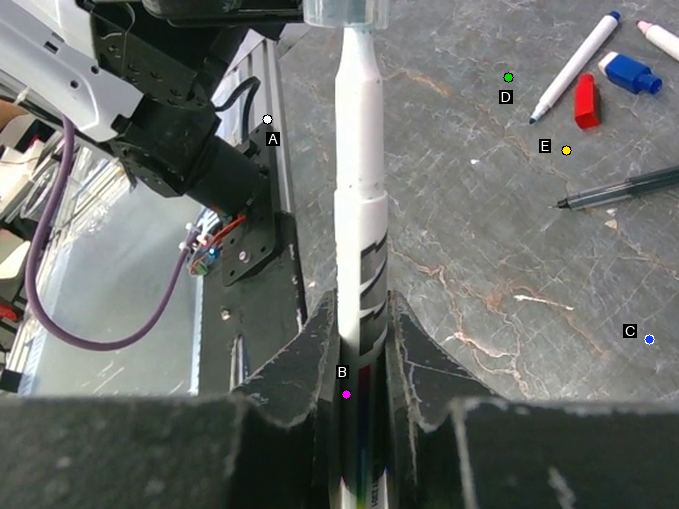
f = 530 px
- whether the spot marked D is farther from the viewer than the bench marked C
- Yes
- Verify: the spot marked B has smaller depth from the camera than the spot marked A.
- Yes
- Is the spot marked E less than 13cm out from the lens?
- No
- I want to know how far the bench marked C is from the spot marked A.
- Approx. 46.7cm
